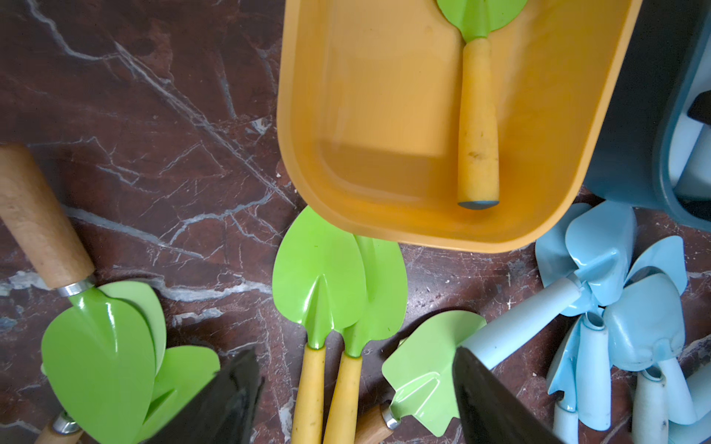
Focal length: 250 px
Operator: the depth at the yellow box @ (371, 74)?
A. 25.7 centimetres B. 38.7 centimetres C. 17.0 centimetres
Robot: C.
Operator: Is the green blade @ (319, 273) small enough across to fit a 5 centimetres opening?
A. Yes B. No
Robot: B.
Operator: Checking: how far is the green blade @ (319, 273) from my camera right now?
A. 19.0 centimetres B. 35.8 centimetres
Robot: A.
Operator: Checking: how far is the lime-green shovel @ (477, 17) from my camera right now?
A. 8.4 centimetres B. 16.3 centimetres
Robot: B.
